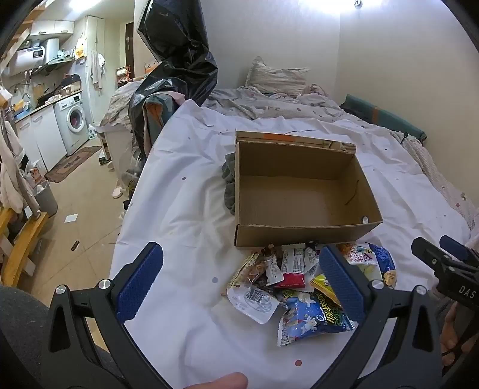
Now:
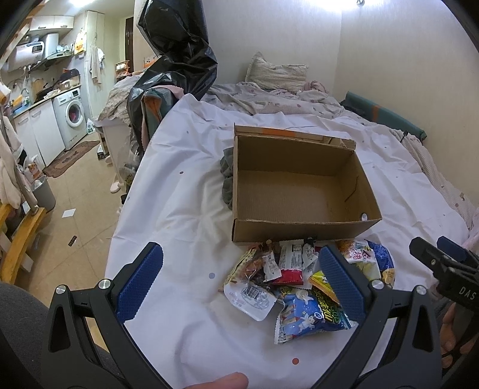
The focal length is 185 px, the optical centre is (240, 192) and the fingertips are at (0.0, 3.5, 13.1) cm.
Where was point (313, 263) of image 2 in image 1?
[315, 266]
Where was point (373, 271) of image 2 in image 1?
[375, 274]
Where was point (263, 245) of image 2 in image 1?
[266, 249]
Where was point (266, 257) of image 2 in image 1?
[268, 261]
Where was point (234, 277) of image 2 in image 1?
[237, 281]
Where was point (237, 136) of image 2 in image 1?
[238, 141]
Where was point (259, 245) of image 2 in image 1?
[262, 250]
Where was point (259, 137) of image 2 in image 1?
[260, 142]
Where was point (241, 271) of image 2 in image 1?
[244, 275]
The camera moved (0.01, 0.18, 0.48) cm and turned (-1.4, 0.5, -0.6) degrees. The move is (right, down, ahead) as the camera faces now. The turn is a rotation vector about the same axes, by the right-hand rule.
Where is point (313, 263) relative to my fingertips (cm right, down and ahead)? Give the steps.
In image 1: (315, 266)
Lens distortion: too large to triangulate
Estimated depth ≈ 25.4 cm
Right of the camera ≈ 11.2 cm
Down from the camera ≈ 11.0 cm
Offset = (right, down, depth) - fingertips = (11.2, 11.0, 25.4) - (0.0, 3.5, 13.1) = (11.2, 7.5, 12.3) cm
Between the fingers? no
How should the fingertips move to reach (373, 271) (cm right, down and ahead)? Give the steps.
In image 1: (375, 274)
Lens distortion: too large to triangulate
Estimated depth ≈ 22.6 cm
Right of the camera ≈ 22.1 cm
Down from the camera ≈ 13.3 cm
Offset = (right, down, depth) - fingertips = (22.1, 13.3, 22.6) - (0.0, 3.5, 13.1) = (22.1, 9.8, 9.5) cm
Between the fingers? no
